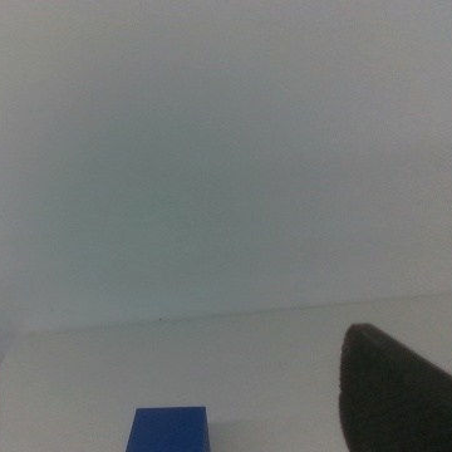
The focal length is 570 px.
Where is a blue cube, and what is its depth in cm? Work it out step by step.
Pixel: (171, 428)
Edges: (131, 429), (207, 429)
Apparent size = 207 − 131 = 76 px
Real size ≈ 5.2 cm
Distance = focal length × real size / apparent size = 570 × 5.2 / 76 = 39.0 cm
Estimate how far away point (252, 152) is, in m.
0.59
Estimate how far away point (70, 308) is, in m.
0.66
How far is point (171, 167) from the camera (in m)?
0.60
